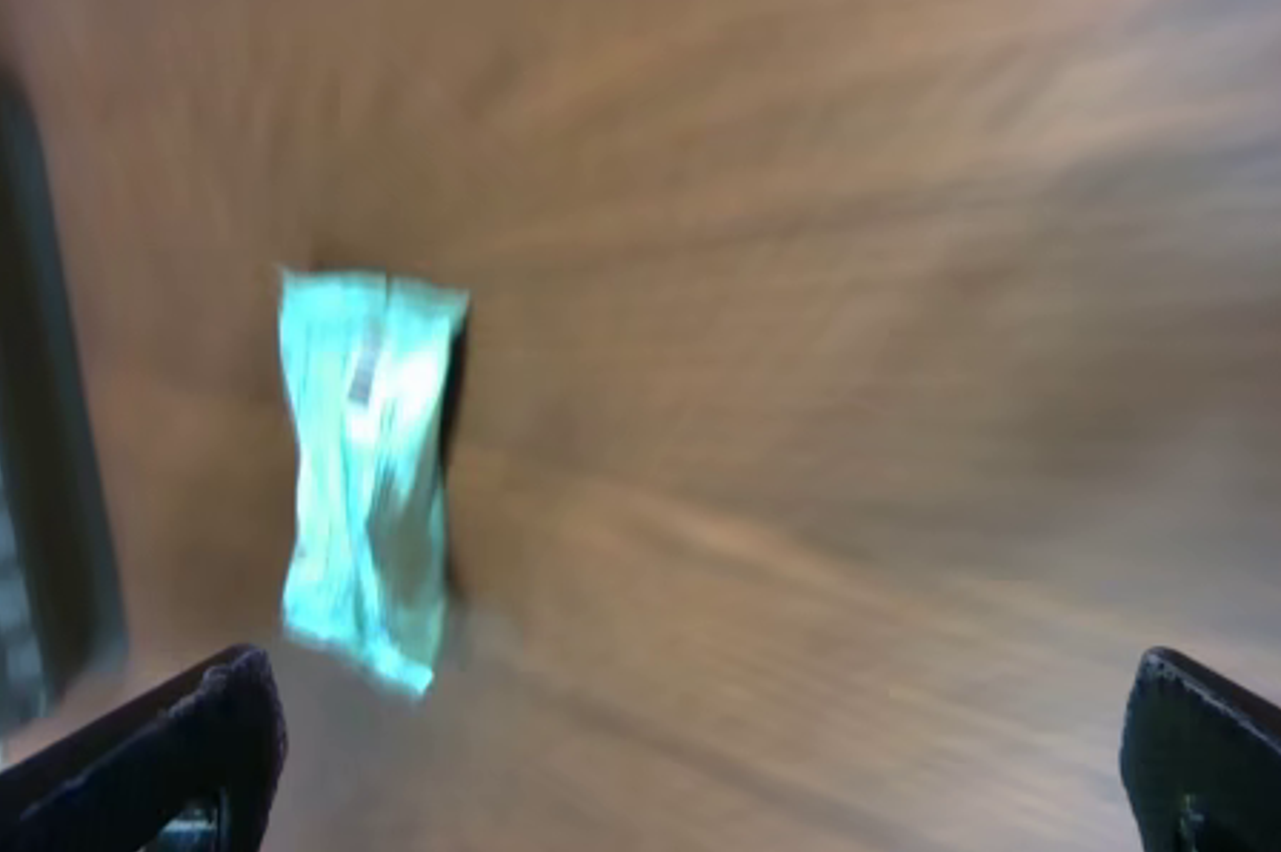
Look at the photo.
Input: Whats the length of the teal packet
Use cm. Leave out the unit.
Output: 14.2
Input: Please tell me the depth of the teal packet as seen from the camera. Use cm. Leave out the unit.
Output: 32.3
